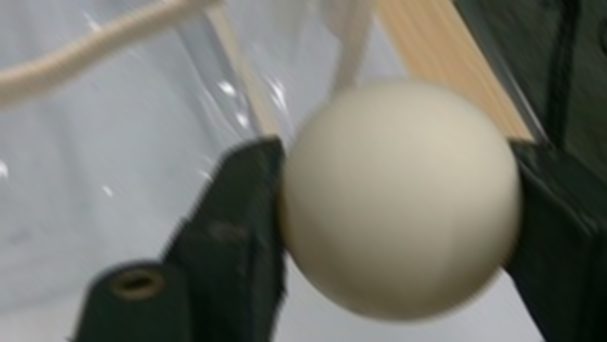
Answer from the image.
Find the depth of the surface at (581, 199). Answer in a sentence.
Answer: Measured from the camera, the surface at (581, 199) is 3.1 inches away.
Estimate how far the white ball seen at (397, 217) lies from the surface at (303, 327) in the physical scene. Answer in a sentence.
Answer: The straight-line distance between the surface at (303, 327) and the white ball seen at (397, 217) is 10.7 inches.
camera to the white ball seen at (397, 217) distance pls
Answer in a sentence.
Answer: From the viewpoint of this photo, the white ball seen at (397, 217) is 3.3 inches away.
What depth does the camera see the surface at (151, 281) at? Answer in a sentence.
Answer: From the viewpoint of this photo, the surface at (151, 281) is 2.9 inches away.
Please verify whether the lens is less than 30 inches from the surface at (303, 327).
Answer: Yep.
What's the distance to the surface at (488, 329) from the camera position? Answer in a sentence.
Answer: The surface at (488, 329) is at a depth of 14.5 inches.
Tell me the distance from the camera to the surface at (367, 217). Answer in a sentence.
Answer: The estimated depth of the surface at (367, 217) from the camera is 3.3 inches.
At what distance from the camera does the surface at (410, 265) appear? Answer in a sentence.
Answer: The surface at (410, 265) appears at a camera distance of 3.3 inches.
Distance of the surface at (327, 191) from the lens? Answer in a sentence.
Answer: The z-distance from the camera to the surface at (327, 191) is 3.4 inches.
